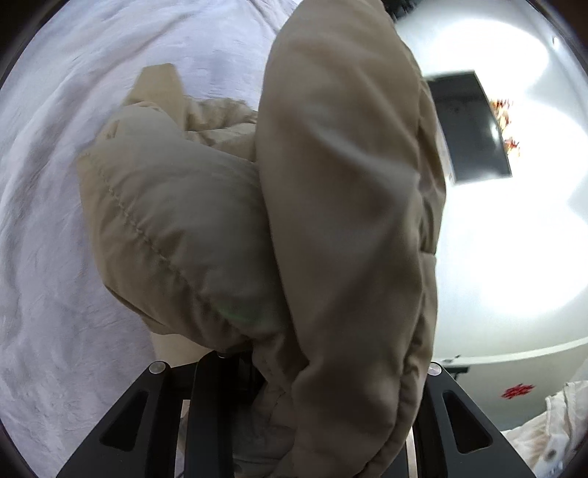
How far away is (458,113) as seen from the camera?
2.638 m

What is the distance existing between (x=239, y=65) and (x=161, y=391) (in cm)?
44.5

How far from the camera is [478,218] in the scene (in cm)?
100.4

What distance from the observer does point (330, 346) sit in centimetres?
5.5

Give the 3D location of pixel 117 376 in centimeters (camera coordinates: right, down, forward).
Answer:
(-15.9, 11.0, 13.3)

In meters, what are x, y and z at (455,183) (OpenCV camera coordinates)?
(0.977, -0.424, 1.110)

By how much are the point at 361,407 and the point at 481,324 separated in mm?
1380

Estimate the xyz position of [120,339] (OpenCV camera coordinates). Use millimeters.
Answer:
(-154, 76, 146)

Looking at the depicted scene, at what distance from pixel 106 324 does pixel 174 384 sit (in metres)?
0.137

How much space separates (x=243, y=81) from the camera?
0.298m

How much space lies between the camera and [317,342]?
5.6 cm

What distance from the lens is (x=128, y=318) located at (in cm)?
15.7

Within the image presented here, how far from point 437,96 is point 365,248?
185.54 inches

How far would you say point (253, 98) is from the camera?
31.2 cm

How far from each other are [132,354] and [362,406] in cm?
20.0

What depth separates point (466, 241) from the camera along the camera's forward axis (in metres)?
1.047

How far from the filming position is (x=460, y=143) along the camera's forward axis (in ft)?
8.508
